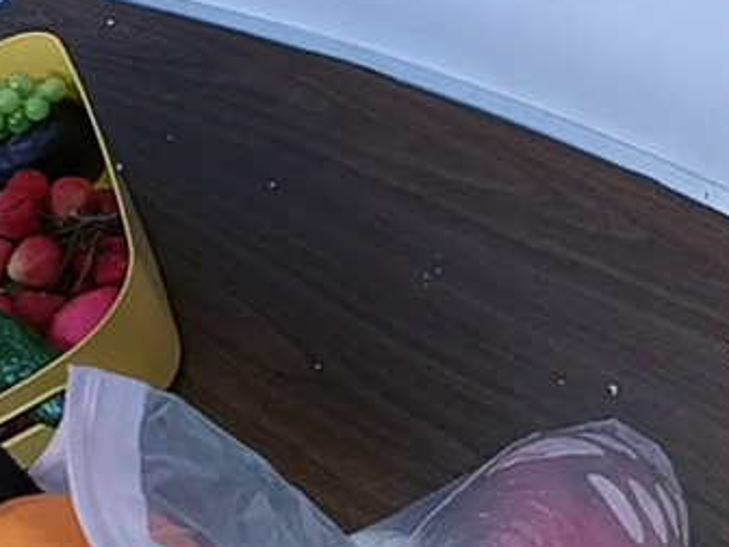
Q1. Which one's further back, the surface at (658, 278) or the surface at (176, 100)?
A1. The surface at (176, 100)

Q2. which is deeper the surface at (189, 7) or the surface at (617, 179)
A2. The surface at (189, 7)

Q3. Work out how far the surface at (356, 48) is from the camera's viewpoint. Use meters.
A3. Approximately 0.612 m

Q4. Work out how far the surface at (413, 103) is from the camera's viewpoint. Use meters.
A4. Approximately 0.568 m

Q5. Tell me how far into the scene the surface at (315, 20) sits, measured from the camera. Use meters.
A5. Approximately 0.628 m

